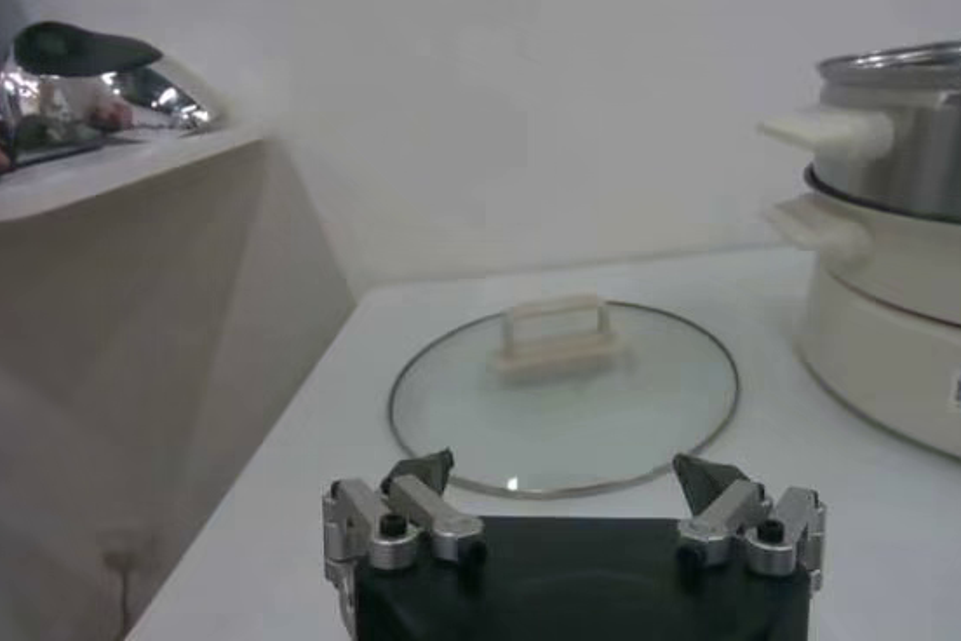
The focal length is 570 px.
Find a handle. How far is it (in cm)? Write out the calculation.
Location: (845, 134)
Edges: (758, 126), (893, 139)
Size in the image = √((893 - 758)² + (139 - 126)²) = 136 px
Real size ≈ 7.8 cm
Depth = focal length · real size / size in the image = 570 · 7.8 / 136 = 32.7 cm
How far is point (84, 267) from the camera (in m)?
0.693
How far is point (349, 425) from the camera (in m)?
0.439
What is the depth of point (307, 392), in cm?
49.0
